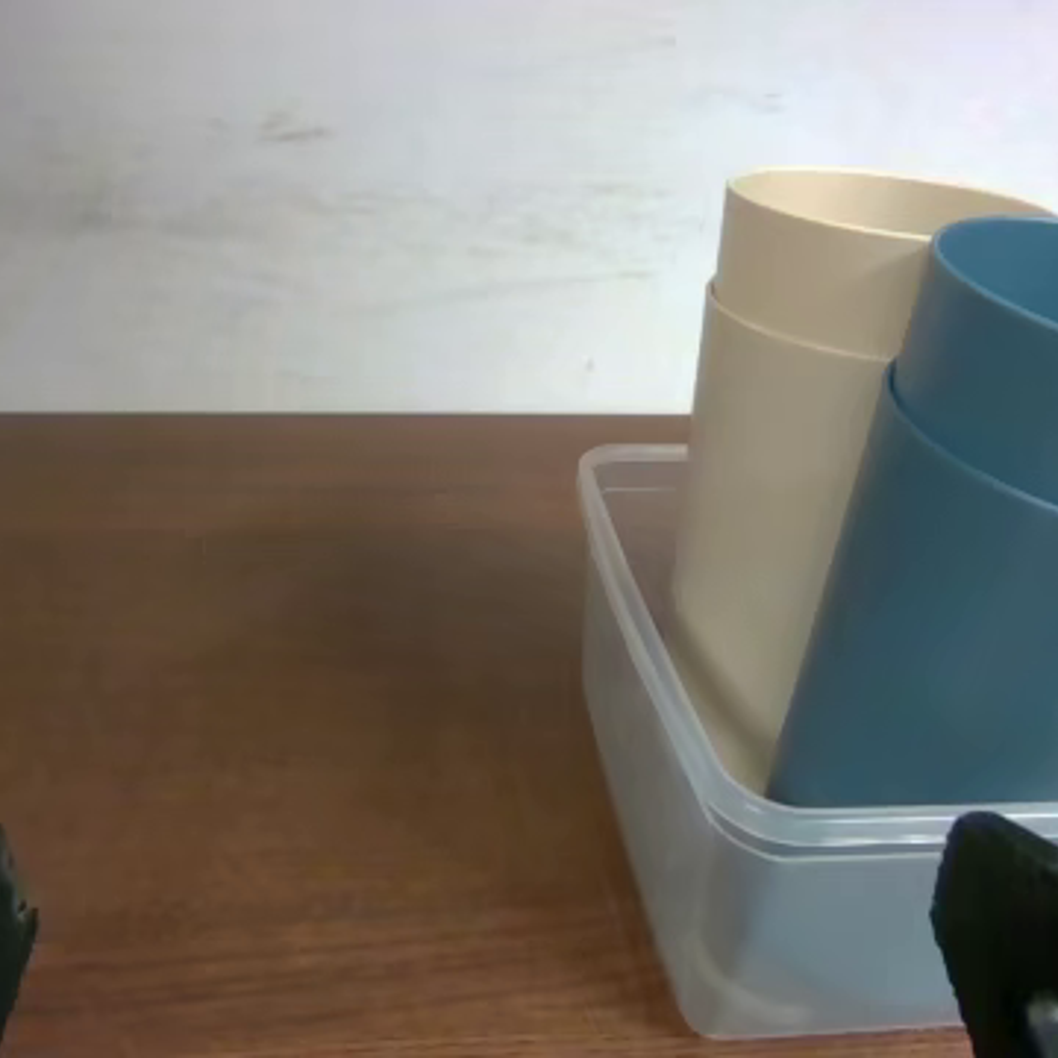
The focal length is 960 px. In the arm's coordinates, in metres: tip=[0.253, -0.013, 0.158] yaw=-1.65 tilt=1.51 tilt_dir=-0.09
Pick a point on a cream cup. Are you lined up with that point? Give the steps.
Cream cup: pixel (783, 442)
Where the gripper would land, going straight down: below the picture
Offset right in the picture ≈ 0.082 m
Offset up in the picture ≈ 0.172 m
Picture right, in the arm's axes = (cos(yaw), sin(yaw)) = (cos(-1.65), sin(-1.65)) = (-0.079, -0.997)
Picture up, in the arm's axes = (-sin(yaw), cos(yaw)) = (0.997, -0.079)
Move = offset right × picture right + offset up × picture up = 0.082 × (-0.079, -0.997) + 0.172 × (0.997, -0.079) = (0.165, -0.095) m
New position = tip + move = (0.253, -0.013) + (0.165, -0.095) = (0.418, -0.108) m
Distance to move = √(0.165² + (-0.095)²) = 0.190 m
Lined up (within 0.02 m)? 0.190 ≥ 0.02, so no
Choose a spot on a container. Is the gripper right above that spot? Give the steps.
Container: pixel (727, 853)
Where the gripper would land, going straight down: below the picture
Offset right in the picture ≈ 0.059 m
Offset up in the picture ≈ 0.087 m
Picture right, in the arm's axes = (cos(yaw), sin(yaw)) = (cos(-1.65), sin(-1.65)) = (-0.079, -0.997)
Picture up, in the arm's axes = (-sin(yaw), cos(yaw)) = (0.997, -0.079)
Move = offset right × picture right + offset up × picture up = 0.059 × (-0.079, -0.997) + 0.087 × (0.997, -0.079) = (0.082, -0.066) m
New position = tip + move = (0.253, -0.013) + (0.082, -0.066) = (0.335, -0.079) m
Distance to move = √(0.082² + (-0.066)²) = 0.105 m
Lined up (within 0.02 m)? 0.105 ≥ 0.02, so no
